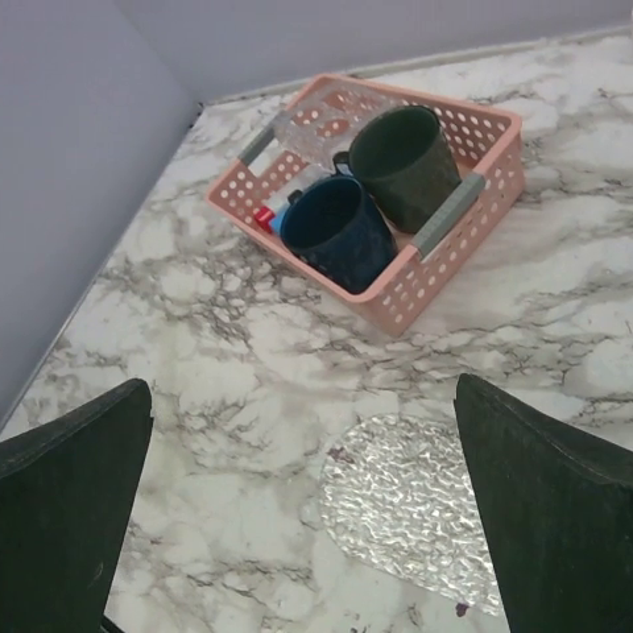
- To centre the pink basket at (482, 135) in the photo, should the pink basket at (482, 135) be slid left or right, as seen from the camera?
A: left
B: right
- A: left
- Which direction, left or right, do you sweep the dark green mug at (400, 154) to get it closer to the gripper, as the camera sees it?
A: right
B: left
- B: left
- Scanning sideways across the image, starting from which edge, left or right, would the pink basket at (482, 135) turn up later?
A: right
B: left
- B: left
